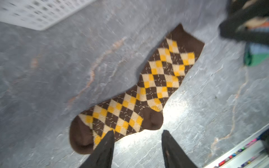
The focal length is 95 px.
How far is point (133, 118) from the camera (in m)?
0.189
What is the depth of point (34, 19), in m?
0.153
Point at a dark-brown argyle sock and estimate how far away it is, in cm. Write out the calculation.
Location: (145, 93)
Edges: (82, 154), (204, 44)
Size in pixels = sqrt((204 - 82)^2 + (154 - 44)^2) = 164 px
Real size ≈ 31.3 cm
Depth = focal length * real size / size in pixels = 95 * 31.3 / 164 = 18.1 cm
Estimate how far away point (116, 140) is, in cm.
18.9
